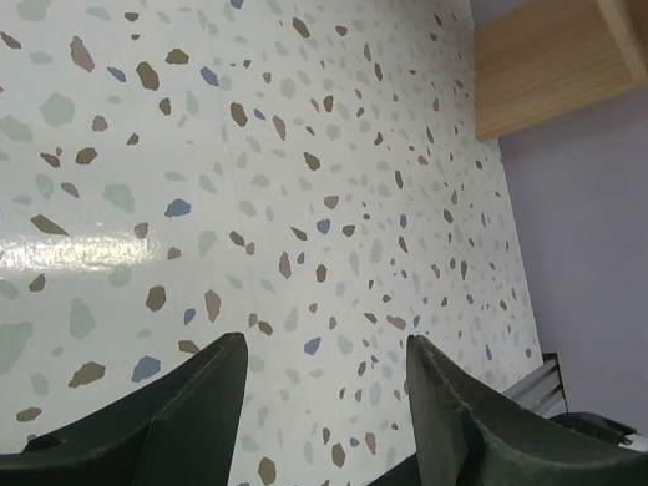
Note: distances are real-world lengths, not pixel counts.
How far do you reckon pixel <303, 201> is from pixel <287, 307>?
That's roughly 9.1 cm.
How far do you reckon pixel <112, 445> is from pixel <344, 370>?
That's roughly 34.2 cm.
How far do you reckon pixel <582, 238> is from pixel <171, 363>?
That's roughly 62.0 cm.
